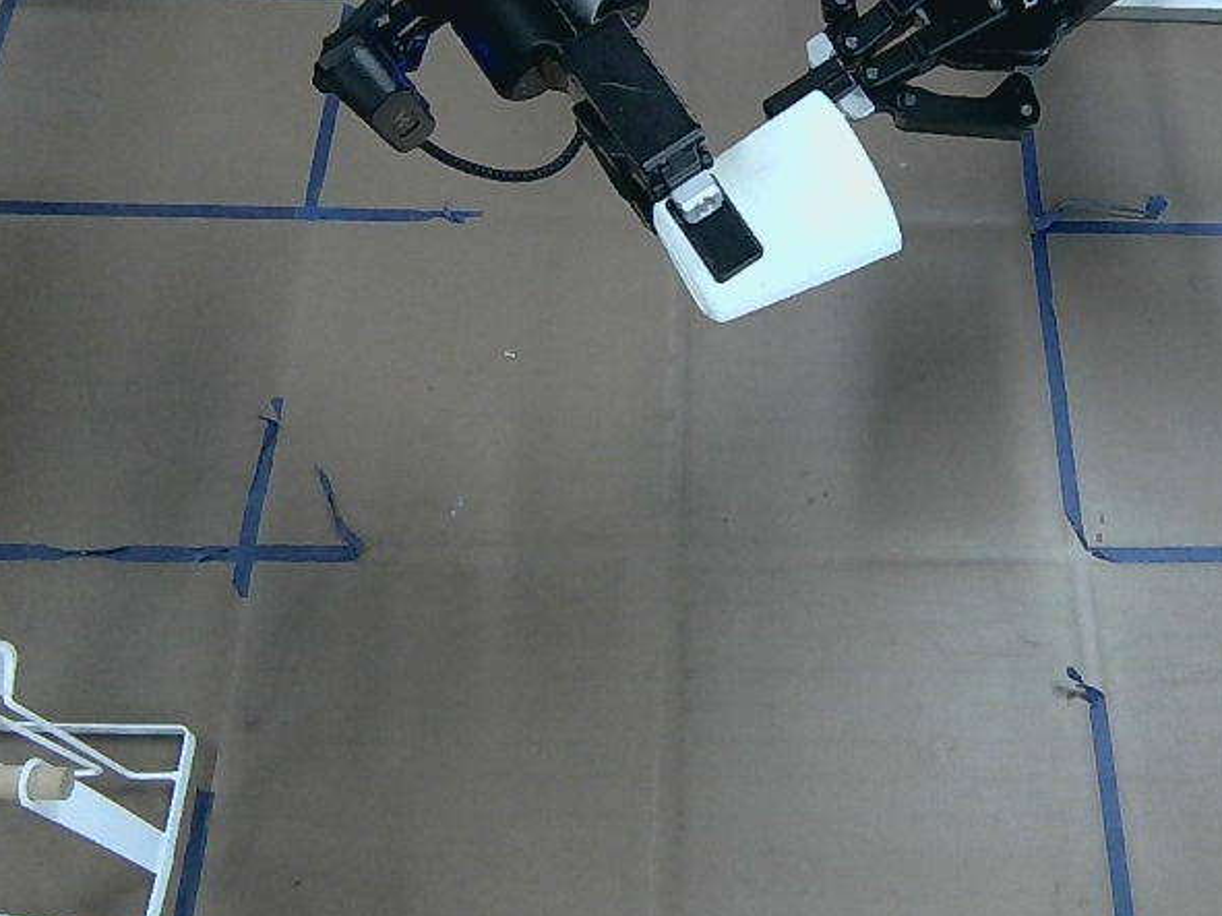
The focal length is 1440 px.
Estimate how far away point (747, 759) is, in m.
0.796
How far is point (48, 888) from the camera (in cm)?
74.5
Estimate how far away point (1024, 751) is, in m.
0.804
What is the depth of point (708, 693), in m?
0.809
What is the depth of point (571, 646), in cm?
82.4
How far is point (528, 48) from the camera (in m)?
0.568
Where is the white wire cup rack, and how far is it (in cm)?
(75, 890), 74.6 cm
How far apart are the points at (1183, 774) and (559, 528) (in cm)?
38.4
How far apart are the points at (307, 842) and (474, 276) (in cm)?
35.9
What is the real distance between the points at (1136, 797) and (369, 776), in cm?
42.1
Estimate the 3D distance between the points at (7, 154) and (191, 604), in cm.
36.7
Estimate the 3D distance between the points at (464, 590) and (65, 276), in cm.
35.1
